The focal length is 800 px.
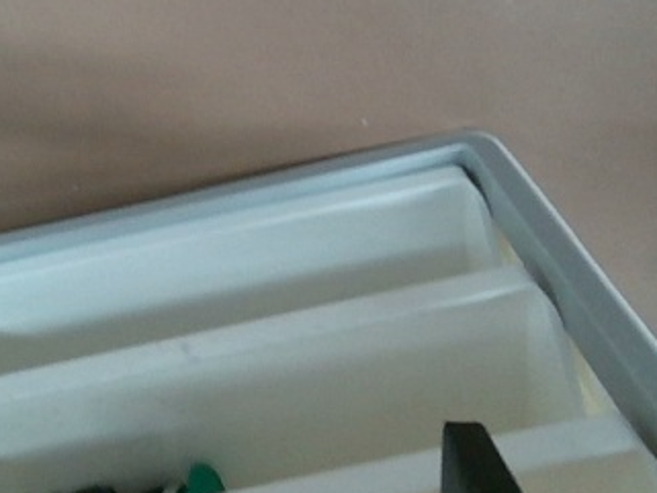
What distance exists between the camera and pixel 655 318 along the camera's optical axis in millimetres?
423

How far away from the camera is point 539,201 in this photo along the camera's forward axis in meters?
0.293

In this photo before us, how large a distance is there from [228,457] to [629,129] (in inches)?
8.56

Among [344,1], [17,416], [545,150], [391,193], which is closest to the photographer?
[17,416]

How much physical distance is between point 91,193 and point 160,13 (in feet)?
0.286

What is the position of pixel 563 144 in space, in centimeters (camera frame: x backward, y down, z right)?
(-35.1, -4.5, 10.2)

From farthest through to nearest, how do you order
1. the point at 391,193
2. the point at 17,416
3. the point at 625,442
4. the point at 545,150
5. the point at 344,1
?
1. the point at 545,150
2. the point at 391,193
3. the point at 344,1
4. the point at 17,416
5. the point at 625,442

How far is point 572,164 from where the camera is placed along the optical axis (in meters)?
0.359

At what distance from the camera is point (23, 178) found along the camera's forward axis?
32.3cm

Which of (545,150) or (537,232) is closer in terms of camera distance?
(537,232)

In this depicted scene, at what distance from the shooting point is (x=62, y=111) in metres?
0.307

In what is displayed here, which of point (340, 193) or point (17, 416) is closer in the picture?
point (17, 416)

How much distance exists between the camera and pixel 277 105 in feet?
1.048

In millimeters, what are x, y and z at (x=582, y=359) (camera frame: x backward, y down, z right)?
(-258, 34, 78)

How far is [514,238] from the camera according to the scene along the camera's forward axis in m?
0.296

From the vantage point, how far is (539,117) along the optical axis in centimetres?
34.1

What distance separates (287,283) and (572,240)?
12.1cm

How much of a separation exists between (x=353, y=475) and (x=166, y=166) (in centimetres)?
16.1

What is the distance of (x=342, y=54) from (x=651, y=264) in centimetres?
19.5

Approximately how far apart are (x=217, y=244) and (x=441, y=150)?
0.327ft

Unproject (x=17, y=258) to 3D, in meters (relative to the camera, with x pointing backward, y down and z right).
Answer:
(-0.323, 0.005, -0.130)

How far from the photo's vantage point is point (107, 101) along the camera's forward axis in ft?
1.006
